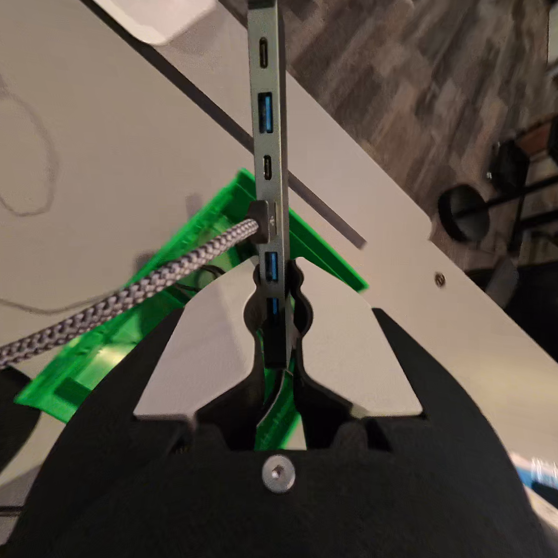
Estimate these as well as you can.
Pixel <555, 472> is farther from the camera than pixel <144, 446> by sixty-one centimetres.
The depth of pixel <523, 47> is two hundred sixty-two centimetres.
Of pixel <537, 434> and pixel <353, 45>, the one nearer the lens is pixel <537, 434>.
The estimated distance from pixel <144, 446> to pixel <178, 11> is fifty-seven centimetres.
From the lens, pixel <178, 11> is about forty-one centimetres away.
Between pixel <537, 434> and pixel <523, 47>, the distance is three hundred sixty-four centimetres.
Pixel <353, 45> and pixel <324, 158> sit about one hundred sixty-seven centimetres from each other.
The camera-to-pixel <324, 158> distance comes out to forty-nine centimetres.
